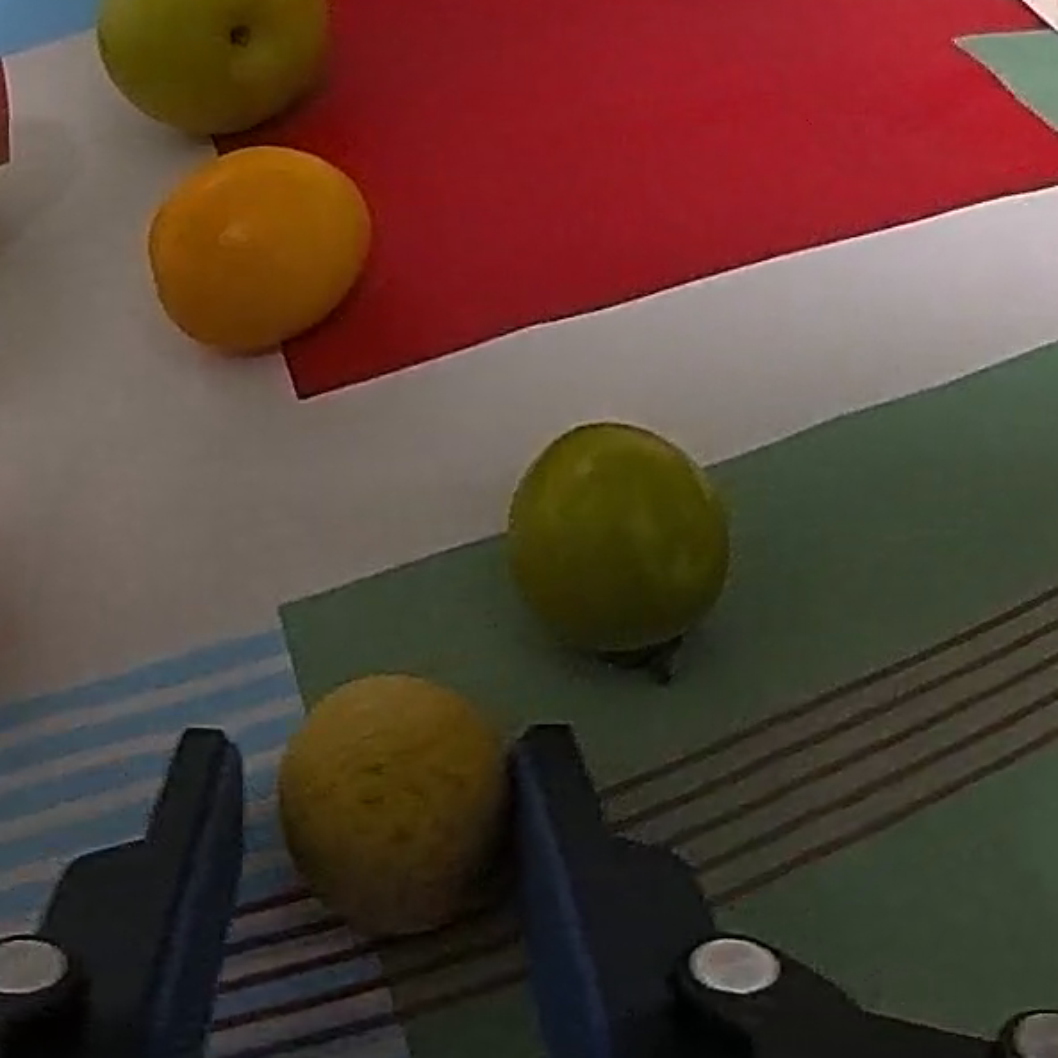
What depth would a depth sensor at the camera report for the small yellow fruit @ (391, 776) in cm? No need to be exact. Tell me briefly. 11 cm from the camera.
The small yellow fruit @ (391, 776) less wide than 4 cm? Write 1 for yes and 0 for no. 1
